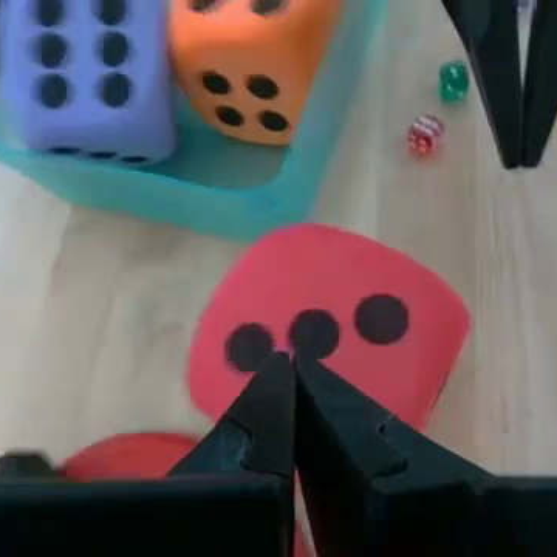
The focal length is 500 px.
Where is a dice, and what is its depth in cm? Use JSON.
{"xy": [248, 44], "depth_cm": 21.9}
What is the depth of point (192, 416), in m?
0.24
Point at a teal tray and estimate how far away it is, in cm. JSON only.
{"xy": [245, 198], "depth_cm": 22.1}
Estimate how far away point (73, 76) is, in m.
0.24
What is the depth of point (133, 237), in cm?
29.1
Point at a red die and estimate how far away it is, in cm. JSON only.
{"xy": [427, 130], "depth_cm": 25.1}
